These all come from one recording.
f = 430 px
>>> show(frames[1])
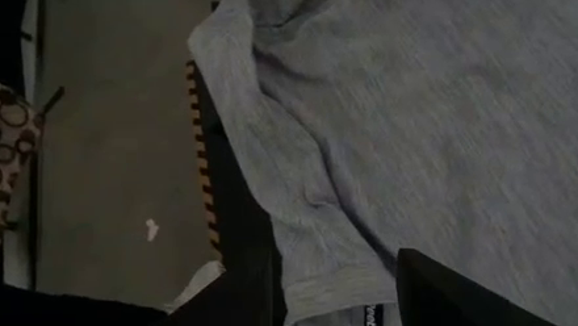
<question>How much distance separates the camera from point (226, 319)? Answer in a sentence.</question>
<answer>The camera sees point (226, 319) at a depth of 7 cm.</answer>
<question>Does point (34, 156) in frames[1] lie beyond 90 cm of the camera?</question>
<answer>Yes.</answer>
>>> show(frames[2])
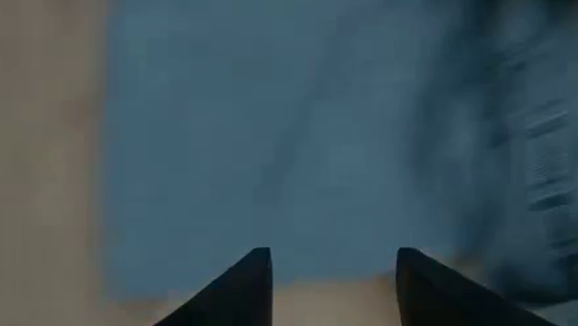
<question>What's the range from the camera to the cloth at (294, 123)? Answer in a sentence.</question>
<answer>Seen from the camera, the cloth at (294, 123) lies at a depth of 25 cm.</answer>
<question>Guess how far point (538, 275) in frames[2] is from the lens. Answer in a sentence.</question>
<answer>The camera sees point (538, 275) in frames[2] at a depth of 21 cm.</answer>
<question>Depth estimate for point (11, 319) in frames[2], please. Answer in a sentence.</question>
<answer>Looking through the camera, point (11, 319) in frames[2] is about 26 cm away.</answer>
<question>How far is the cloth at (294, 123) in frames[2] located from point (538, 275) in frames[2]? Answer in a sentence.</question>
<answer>From the cloth at (294, 123) in frames[2] to point (538, 275) in frames[2] it is 15 cm.</answer>
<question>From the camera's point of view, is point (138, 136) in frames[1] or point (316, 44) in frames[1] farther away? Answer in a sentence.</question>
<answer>Checking point (316, 44) in frames[1] against point (138, 136) in frames[1], the farther from the camera turns out to be point (138, 136) in frames[1].</answer>
